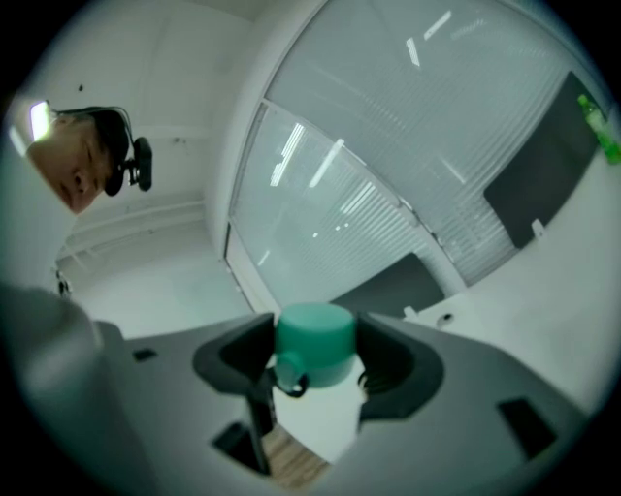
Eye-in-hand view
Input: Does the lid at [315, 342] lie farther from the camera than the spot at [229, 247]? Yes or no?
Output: No
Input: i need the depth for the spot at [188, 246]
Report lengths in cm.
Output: 214.2 centimeters
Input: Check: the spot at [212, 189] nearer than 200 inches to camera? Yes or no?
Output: Yes
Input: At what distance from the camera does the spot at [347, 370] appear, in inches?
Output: 3.0 inches
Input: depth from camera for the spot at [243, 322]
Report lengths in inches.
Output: 2.7 inches
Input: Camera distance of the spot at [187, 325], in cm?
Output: 143.7 centimeters
